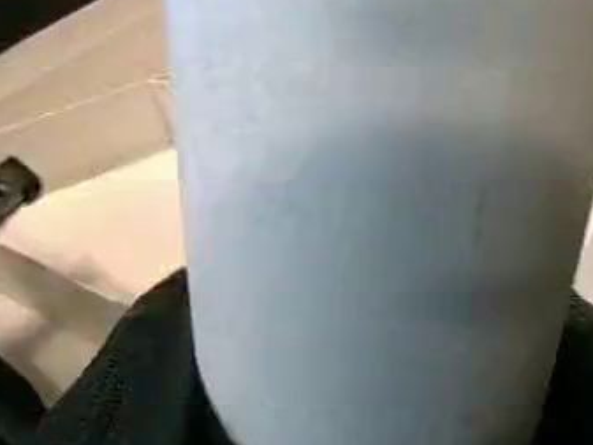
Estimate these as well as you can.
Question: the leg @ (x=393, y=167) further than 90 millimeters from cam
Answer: No

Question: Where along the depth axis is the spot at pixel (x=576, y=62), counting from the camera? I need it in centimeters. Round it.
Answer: 6

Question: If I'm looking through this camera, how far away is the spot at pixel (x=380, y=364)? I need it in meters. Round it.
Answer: 0.07

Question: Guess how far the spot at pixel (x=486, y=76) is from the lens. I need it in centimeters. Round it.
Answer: 6

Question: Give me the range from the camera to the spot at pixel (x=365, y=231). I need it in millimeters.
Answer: 62

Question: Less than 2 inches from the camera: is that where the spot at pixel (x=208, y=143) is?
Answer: No

